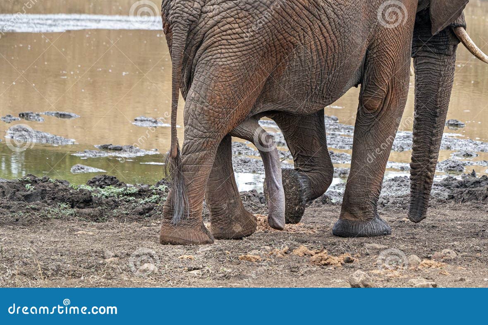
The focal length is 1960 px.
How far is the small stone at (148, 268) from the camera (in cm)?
1128.1
